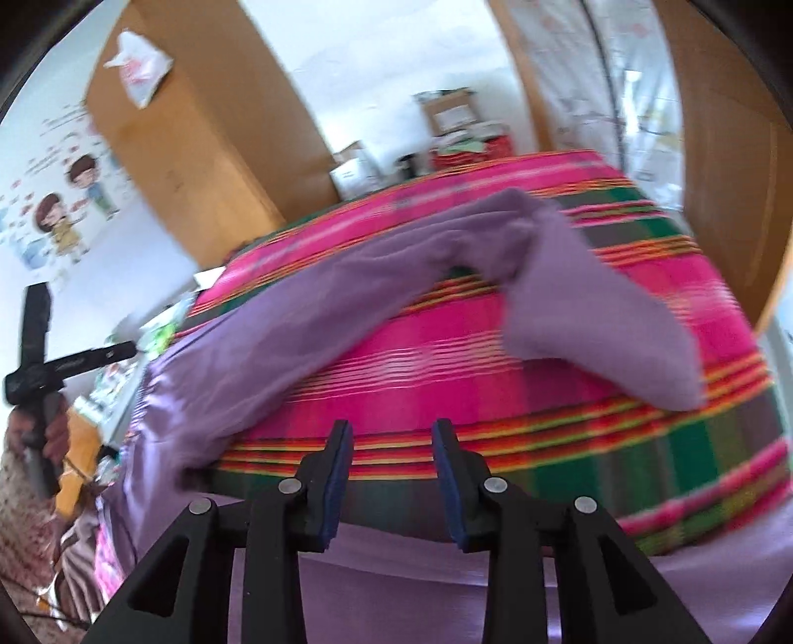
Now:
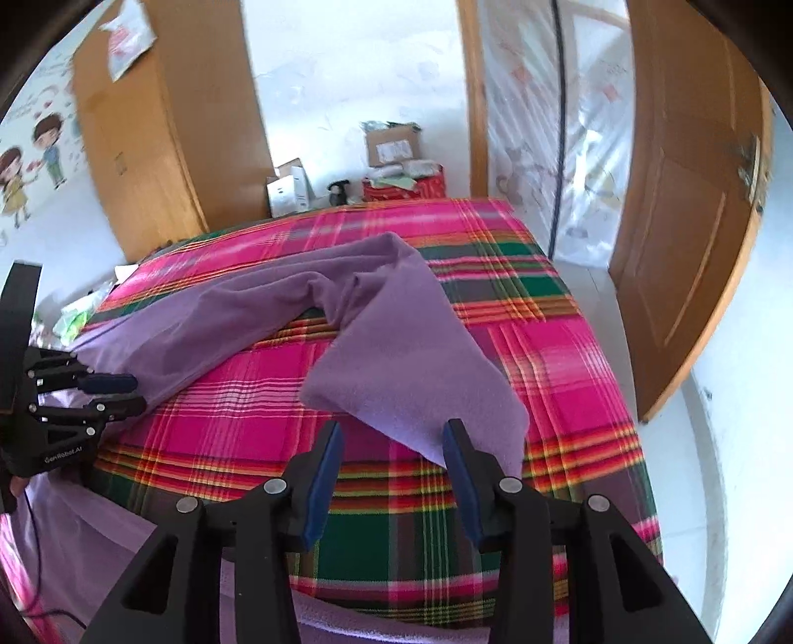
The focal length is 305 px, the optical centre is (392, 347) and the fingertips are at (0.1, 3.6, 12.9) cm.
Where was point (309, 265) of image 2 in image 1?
[442, 226]
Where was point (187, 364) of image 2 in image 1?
[327, 342]
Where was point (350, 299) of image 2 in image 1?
[501, 253]
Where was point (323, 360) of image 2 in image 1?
[522, 309]
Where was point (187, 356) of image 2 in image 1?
[327, 333]
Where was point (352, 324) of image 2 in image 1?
[527, 272]
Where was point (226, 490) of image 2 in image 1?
[418, 465]
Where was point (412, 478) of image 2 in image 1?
[607, 416]
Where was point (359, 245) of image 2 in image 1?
[484, 203]
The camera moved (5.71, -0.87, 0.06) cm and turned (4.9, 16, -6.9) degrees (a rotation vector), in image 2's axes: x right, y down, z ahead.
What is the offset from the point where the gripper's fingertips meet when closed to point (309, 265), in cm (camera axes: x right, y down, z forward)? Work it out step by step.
Match in image 1: (442, 226)
Lens distortion: too large to triangulate
Depth by eye ≈ 26.6 cm
Right of the camera ≈ -7.7 cm
Down from the camera ≈ -7.5 cm
Offset = (right, down, depth) - fingertips = (-7.7, -7.5, 26.6) - (0.1, 3.6, 12.9) = (-7.8, -11.1, 13.7) cm
Would the fingertips close on that exact spot? no
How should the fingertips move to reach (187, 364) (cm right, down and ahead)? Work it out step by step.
Match in image 1: (327, 342)
Lens distortion: too large to triangulate
Depth by eye ≈ 20.8 cm
Right of the camera ≈ -16.8 cm
Down from the camera ≈ 1.5 cm
Offset = (right, down, depth) - fingertips = (-16.8, 1.5, 20.8) - (0.1, 3.6, 12.9) = (-16.9, -2.1, 7.9) cm
Would the fingertips close on that exact spot? no
